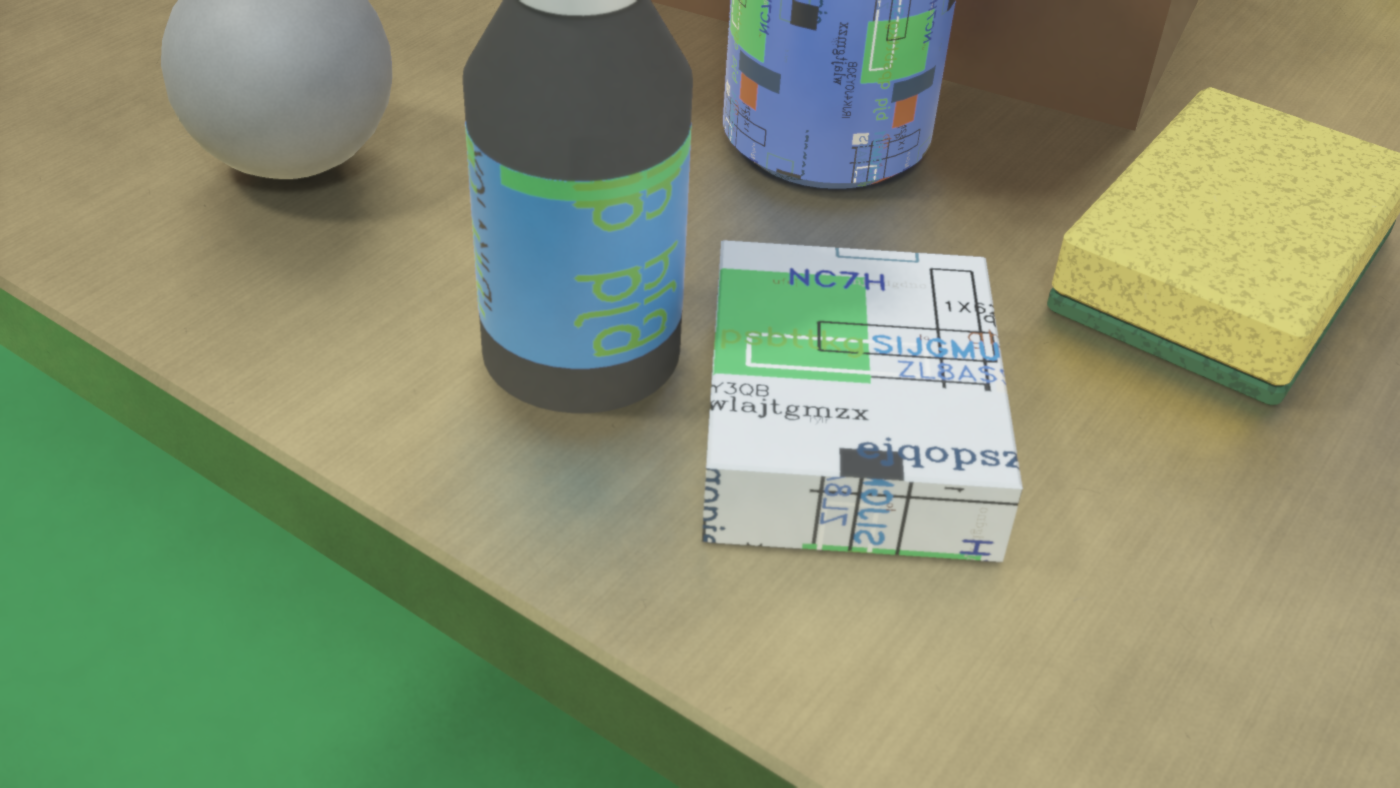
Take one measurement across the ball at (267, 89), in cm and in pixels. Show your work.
Real size ≈ 6.0 cm
Edges: (166, 89), (390, 89)
Size in the image = 390 - 166 = 224 px
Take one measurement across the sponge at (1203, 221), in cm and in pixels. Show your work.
Real size ≈ 6.9 cm
Edges: (1113, 183), (1354, 287)
Size in the image = √((1354 - 1113)² + (287 - 183)²) = 262 px
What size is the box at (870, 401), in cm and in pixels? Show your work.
Real size ≈ 6.9 cm
Edges: (711, 391), (1009, 410)
Size in the image = √((1009 - 711)² + (410 - 391)²) = 299 px
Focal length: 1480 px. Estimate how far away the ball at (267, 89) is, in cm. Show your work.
Distance = focal length × real size / size in the image = 1480 × 6.0 / 224 = 39.6 cm
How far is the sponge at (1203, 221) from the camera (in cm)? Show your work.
Distance = focal length × real size / size in the image = 1480 × 6.9 / 262 = 39.0 cm
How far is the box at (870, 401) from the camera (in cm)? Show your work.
Distance = focal length × real size / size in the image = 1480 × 6.9 / 299 = 34.2 cm
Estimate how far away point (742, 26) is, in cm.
42.7
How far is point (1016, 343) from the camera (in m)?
0.398
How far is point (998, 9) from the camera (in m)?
0.478
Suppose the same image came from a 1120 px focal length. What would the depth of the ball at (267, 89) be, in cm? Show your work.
Distance = focal length × real size / size in the image = 1120 × 6.0 / 224 = 30.0 cm
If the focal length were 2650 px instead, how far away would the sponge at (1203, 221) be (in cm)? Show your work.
Distance = focal length × real size / size in the image = 2650 × 6.9 / 262 = 69.8 cm
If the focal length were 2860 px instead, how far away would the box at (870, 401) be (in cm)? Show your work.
Distance = focal length × real size / size in the image = 2860 × 6.9 / 299 = 66.0 cm
